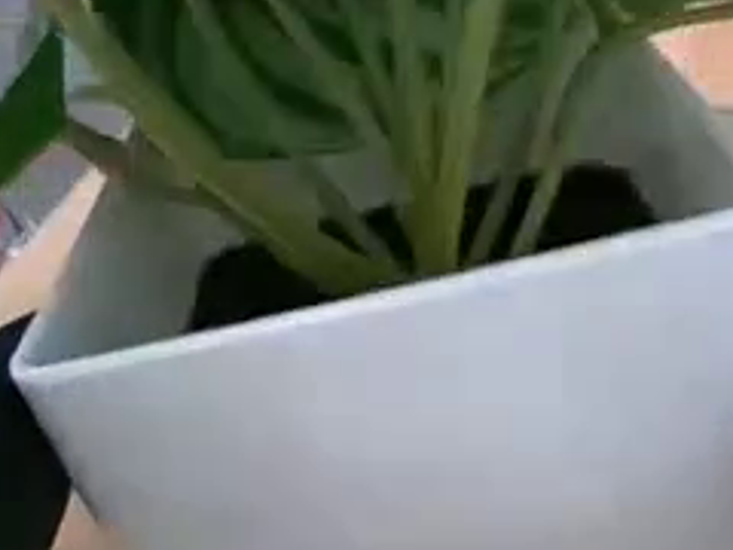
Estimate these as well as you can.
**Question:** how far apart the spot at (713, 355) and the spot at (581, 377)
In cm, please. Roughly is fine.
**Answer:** Around 1 cm, point to point.

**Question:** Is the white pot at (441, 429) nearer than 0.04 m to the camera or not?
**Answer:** No.

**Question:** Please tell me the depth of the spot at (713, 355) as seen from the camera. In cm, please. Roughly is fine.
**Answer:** It's 8 cm away.

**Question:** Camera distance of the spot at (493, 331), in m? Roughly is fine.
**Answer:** It's roughly 0.08 m from the lens.

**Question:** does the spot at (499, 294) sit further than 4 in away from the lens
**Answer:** No.

